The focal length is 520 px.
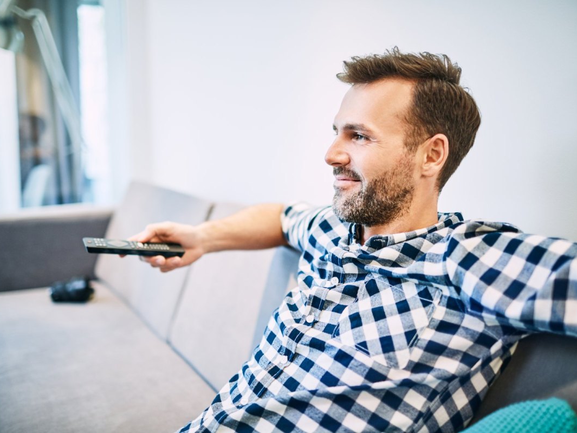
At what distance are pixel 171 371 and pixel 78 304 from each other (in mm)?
707

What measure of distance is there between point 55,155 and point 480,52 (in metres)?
2.34

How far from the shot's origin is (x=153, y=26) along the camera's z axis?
261cm

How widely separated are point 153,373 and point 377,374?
812 mm

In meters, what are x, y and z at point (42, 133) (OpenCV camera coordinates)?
(-1.29, -0.44, 2.69)

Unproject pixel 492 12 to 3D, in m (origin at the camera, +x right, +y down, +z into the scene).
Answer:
(0.41, -0.41, 1.05)

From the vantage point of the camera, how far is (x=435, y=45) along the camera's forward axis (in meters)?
1.16

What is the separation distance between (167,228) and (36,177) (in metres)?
1.82

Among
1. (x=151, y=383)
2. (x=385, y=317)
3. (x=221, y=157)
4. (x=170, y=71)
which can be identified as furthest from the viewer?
(x=170, y=71)

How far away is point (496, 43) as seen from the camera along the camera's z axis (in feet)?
3.42

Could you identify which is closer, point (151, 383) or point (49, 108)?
point (151, 383)

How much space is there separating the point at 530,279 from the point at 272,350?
471mm

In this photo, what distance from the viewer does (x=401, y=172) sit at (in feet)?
3.13

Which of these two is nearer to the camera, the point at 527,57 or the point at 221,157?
the point at 527,57

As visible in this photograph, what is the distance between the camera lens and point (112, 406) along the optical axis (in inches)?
48.6

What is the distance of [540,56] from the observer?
0.97 metres

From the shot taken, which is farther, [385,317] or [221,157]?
[221,157]

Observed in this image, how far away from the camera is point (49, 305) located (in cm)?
194

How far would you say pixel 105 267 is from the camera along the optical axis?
2210mm

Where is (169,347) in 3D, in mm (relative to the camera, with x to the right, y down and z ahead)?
(-373, 409, 1618)

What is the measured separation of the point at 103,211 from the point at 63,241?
22 cm

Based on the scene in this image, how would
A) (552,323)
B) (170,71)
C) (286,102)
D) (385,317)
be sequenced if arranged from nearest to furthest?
(552,323) → (385,317) → (286,102) → (170,71)

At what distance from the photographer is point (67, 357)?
1.48m
